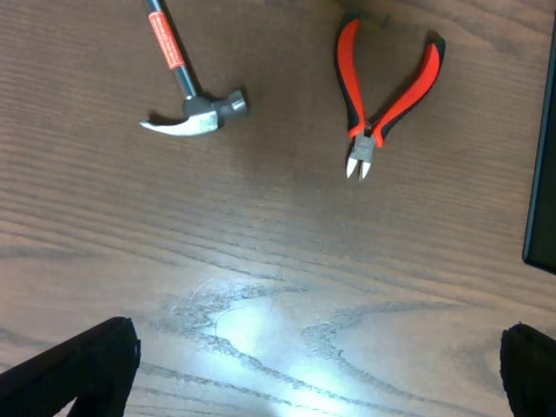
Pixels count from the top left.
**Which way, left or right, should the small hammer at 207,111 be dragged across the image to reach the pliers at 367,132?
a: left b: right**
b

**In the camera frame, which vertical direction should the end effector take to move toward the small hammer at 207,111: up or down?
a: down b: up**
b

